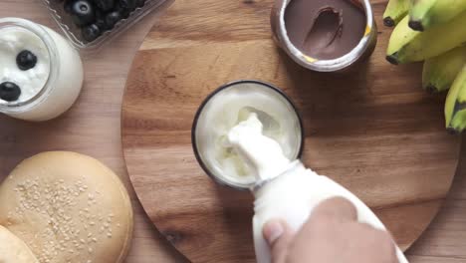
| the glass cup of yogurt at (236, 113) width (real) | 77 mm |
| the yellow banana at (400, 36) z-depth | 674 mm |
